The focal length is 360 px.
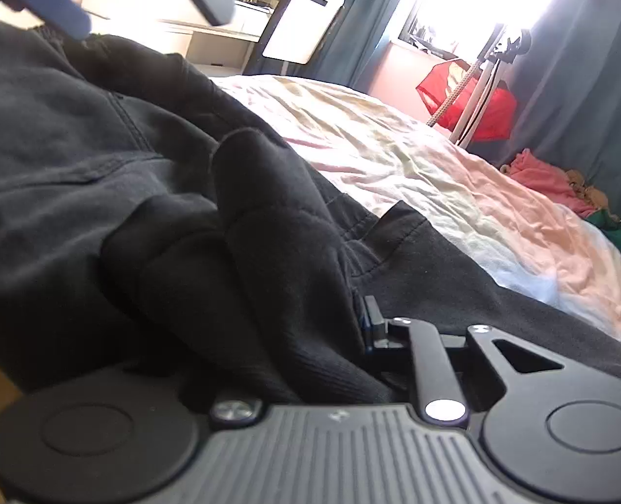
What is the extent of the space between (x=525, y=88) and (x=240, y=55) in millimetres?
1597

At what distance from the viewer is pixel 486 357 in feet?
0.245

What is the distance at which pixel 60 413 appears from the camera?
5.1 cm

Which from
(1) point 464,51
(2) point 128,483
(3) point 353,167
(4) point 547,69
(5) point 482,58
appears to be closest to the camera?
(2) point 128,483

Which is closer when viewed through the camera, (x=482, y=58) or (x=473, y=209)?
(x=473, y=209)

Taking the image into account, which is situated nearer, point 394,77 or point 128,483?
point 128,483

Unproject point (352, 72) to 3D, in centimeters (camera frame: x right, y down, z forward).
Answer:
(21.2, -96.3, 179.3)

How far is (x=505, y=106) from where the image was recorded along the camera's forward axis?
48.09 inches

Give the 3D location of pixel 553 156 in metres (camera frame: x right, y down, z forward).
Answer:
(1.167, -0.444, 1.438)

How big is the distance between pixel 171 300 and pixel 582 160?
1.912 m

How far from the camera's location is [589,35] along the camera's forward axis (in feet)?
3.607

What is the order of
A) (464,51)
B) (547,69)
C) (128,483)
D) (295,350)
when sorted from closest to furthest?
(128,483) → (295,350) → (547,69) → (464,51)

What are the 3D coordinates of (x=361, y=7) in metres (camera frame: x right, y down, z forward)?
(0.251, -1.318, 1.638)

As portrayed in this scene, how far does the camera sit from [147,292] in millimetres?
78

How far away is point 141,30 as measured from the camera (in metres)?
0.994

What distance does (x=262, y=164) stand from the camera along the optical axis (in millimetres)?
83

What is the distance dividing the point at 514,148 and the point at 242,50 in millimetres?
1599

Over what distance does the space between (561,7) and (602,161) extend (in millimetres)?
790

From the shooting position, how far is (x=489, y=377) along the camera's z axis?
0.229 ft

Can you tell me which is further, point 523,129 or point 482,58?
point 523,129

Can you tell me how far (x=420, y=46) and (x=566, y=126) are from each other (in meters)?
0.892

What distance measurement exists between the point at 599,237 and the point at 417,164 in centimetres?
43.5

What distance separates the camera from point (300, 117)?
0.501 meters
